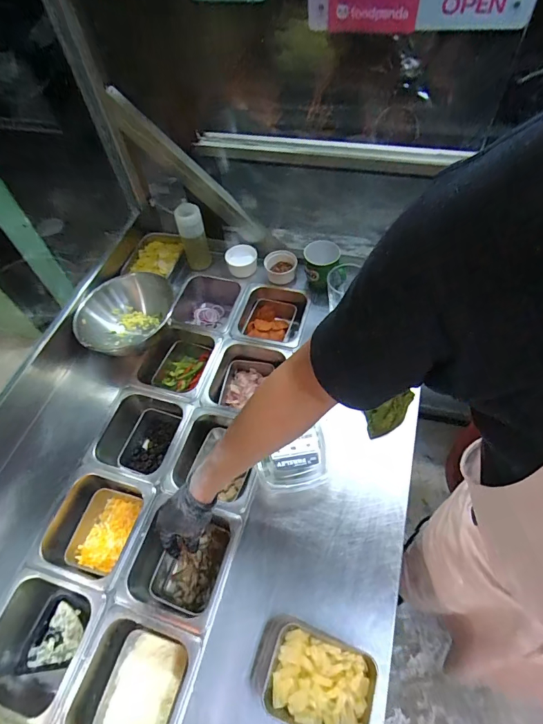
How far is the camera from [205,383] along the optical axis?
81.0 cm

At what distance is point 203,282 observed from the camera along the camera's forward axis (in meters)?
0.99

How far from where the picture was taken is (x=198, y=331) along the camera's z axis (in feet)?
2.98

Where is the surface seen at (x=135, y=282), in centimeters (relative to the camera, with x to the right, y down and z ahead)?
(-29.8, -17.4, 87.1)

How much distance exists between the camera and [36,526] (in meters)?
0.73

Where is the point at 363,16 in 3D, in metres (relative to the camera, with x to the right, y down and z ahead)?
(0.160, -0.606, 0.696)

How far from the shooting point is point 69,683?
563 mm

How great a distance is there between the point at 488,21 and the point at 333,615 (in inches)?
38.90

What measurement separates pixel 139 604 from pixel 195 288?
2.210ft

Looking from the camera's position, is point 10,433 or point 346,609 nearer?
point 346,609

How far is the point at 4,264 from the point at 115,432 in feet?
3.68

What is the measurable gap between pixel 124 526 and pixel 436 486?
1.15 meters

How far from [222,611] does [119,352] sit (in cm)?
49.8

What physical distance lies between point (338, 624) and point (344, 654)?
0.156 feet

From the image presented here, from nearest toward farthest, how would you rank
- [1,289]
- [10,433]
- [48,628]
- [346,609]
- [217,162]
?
1. [346,609]
2. [48,628]
3. [10,433]
4. [217,162]
5. [1,289]

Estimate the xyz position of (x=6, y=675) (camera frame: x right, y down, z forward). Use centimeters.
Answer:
(-41.1, 48.6, 61.6)

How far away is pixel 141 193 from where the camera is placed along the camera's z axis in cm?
90.2

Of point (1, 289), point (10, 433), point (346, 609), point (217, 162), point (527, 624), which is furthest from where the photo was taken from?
point (1, 289)

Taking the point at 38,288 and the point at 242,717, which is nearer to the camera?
the point at 242,717

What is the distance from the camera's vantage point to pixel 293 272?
94.5cm

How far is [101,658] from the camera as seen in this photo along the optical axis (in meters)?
0.59

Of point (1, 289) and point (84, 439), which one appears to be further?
point (1, 289)

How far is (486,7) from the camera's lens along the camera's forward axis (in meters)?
0.65
